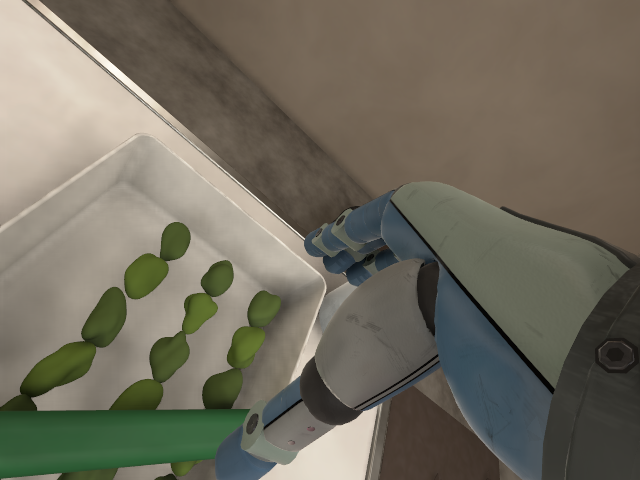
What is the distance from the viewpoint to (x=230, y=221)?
0.983ft

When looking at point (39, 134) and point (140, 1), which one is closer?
point (39, 134)

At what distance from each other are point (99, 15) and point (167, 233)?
5.109ft

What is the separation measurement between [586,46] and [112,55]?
173.6 centimetres

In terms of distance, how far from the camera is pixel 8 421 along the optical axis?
143 mm

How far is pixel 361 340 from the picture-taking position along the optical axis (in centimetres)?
7.9

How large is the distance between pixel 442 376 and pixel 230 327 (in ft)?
5.505

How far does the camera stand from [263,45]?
1.655 metres

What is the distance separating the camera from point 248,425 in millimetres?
107

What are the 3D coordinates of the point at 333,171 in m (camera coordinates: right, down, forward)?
(0.072, -0.363, 1.902)

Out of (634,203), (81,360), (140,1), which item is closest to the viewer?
(81,360)

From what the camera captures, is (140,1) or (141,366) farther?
(140,1)

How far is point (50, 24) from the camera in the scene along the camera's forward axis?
1.093ft

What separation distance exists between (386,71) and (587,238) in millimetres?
1700

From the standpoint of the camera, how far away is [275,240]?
29.9cm

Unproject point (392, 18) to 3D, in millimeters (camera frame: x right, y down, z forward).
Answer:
(291, -888, 1438)

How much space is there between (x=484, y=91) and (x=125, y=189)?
1.596 metres

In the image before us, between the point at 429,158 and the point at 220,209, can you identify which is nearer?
the point at 220,209

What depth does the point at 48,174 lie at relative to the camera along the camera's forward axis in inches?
10.84

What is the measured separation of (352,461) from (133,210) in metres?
0.300

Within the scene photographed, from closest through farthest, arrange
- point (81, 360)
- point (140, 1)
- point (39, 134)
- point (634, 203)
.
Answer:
1. point (81, 360)
2. point (39, 134)
3. point (140, 1)
4. point (634, 203)

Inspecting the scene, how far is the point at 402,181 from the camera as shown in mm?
1911

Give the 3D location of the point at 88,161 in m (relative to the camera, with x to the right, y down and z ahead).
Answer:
(-0.193, -0.066, 0.300)
